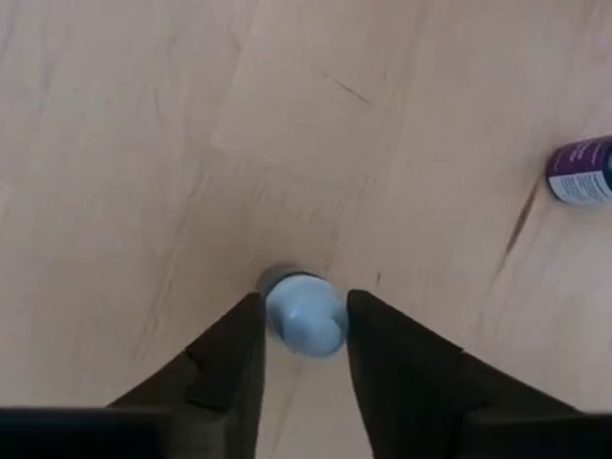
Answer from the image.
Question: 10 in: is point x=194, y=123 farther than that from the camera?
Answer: No

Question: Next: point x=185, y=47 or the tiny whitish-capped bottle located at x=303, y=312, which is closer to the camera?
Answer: tiny whitish-capped bottle located at x=303, y=312

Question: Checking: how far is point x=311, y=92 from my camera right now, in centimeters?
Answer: 13.9

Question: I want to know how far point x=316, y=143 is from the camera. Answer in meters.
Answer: 0.140

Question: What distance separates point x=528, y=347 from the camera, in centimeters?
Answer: 15.7

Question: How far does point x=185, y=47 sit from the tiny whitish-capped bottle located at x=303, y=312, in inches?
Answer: 3.2

